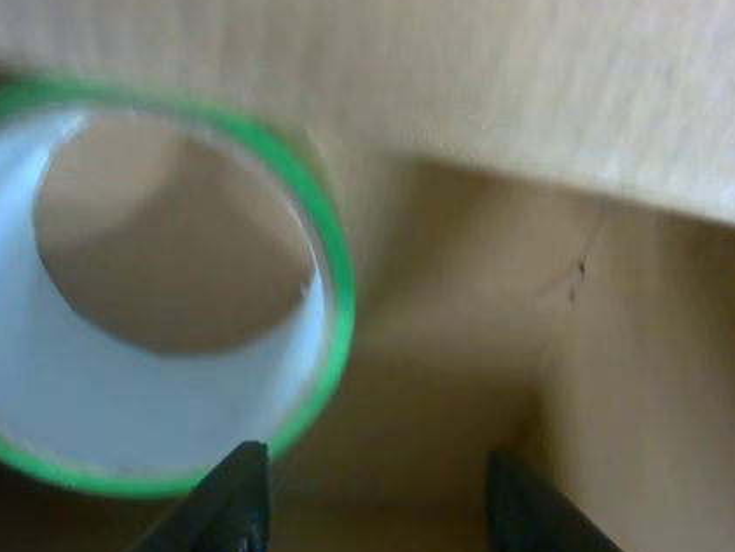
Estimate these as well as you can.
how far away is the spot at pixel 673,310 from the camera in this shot 13.8 centimeters.
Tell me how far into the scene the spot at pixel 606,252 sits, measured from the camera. 16.7 centimeters.
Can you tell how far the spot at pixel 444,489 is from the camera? 20.1 centimeters.
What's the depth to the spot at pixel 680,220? 13.7 centimeters.
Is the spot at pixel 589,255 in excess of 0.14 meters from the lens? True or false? True.
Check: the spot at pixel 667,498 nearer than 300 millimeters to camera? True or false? True.
